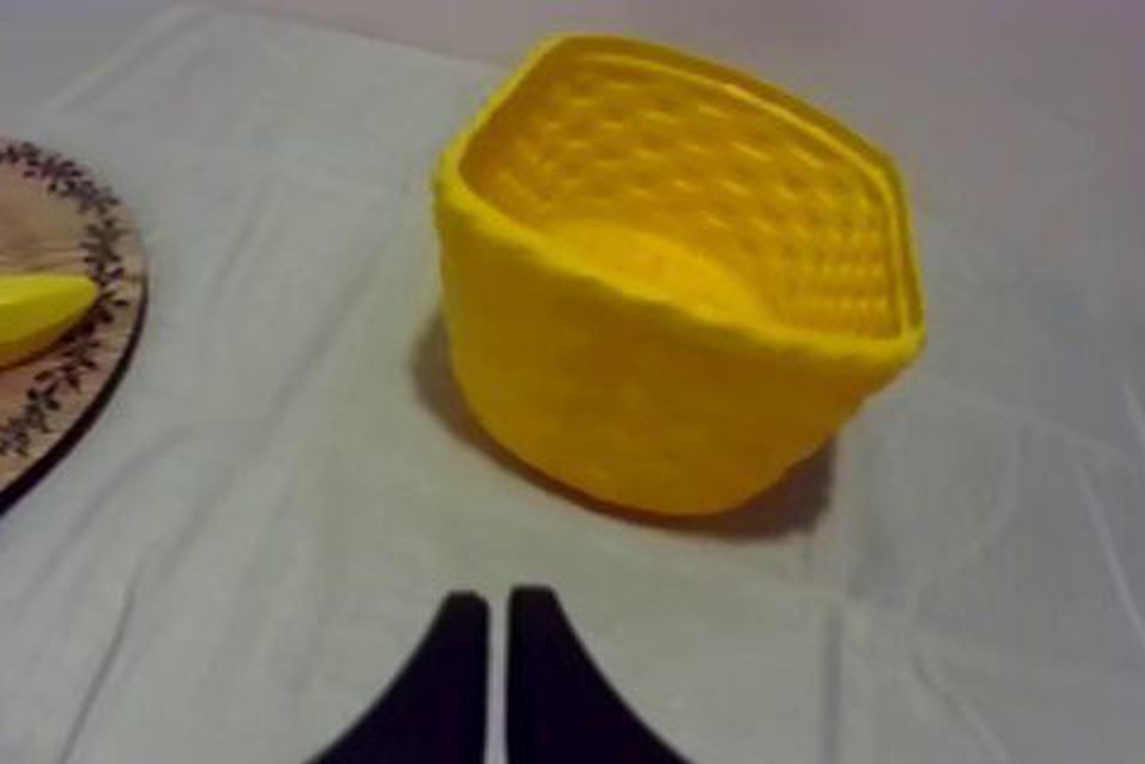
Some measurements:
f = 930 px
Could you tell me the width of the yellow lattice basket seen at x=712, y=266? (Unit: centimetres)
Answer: ~16.1 centimetres.
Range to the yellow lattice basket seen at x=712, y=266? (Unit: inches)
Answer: ~18.8 inches.
